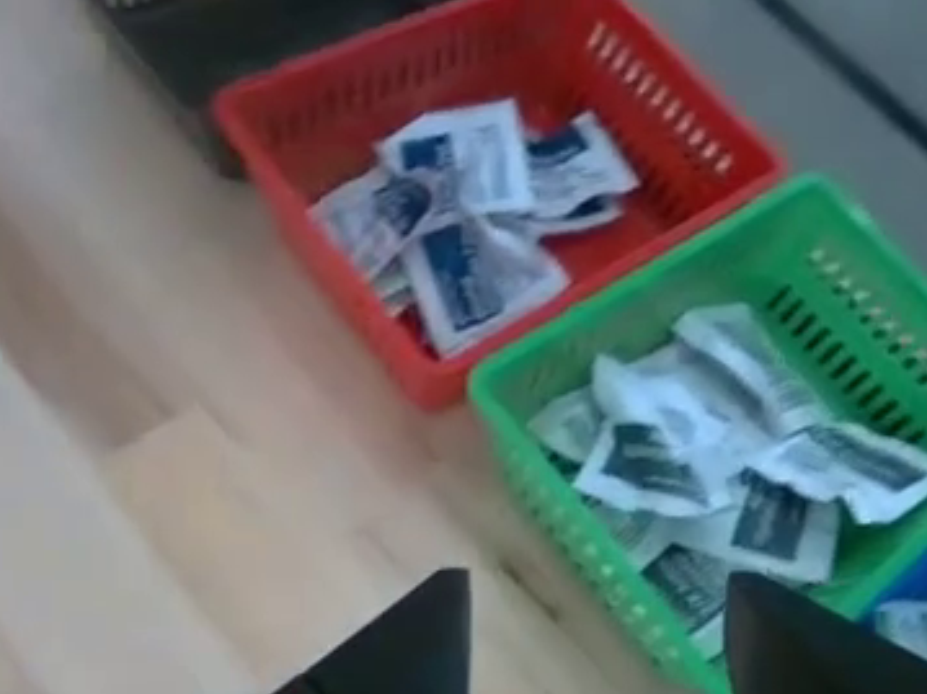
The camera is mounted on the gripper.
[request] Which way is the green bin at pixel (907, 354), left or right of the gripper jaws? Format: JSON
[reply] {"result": "right"}
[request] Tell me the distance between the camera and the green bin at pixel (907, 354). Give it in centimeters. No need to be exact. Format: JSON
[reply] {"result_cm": 29}
